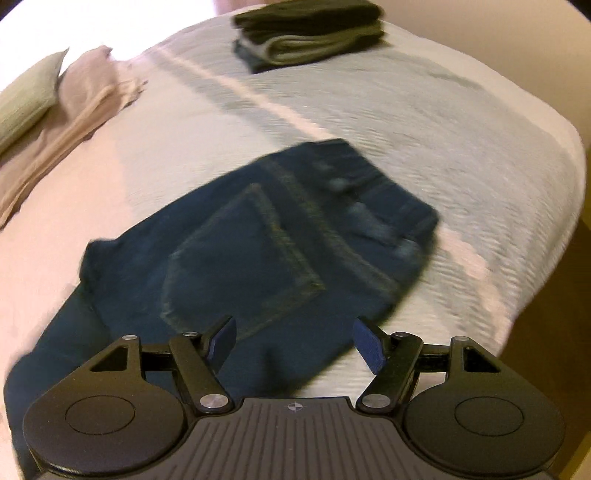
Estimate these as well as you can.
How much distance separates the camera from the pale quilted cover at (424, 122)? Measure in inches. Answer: About 13.7 in from the camera.
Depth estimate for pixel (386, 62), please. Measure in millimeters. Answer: Close to 461 mm.
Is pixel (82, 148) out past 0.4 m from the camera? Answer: yes
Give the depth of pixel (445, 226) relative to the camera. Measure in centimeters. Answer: I'd say 26.3 cm.
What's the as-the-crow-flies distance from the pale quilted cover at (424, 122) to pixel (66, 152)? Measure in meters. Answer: They're about 0.810 m apart.
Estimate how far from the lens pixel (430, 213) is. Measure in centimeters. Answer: Somewhere near 24.5 cm.
